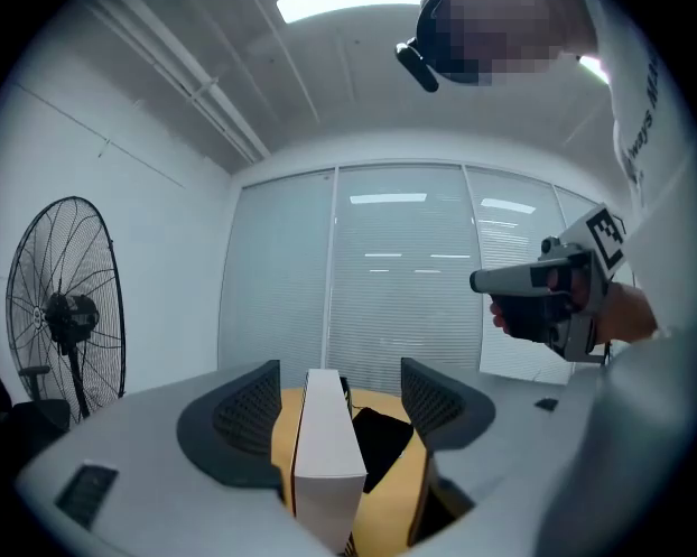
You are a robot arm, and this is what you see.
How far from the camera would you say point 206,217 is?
1.46m.
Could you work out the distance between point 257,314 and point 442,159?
2.15m.
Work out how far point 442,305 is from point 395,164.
1.26m.
